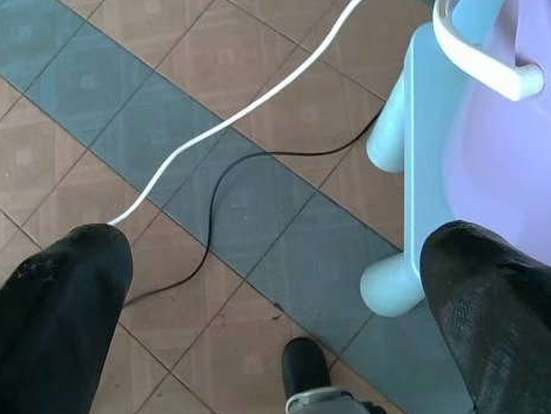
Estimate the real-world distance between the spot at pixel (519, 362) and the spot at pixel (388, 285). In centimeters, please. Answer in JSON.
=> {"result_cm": 59.6}
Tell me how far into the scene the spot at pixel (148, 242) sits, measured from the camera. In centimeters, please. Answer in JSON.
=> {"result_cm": 82.7}
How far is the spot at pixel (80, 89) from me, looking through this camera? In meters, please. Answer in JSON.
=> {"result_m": 0.902}
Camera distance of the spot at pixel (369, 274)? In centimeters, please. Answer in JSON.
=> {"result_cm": 71.1}
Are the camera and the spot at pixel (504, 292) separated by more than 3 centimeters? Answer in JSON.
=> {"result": true}
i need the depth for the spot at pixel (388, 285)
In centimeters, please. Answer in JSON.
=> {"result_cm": 64.7}
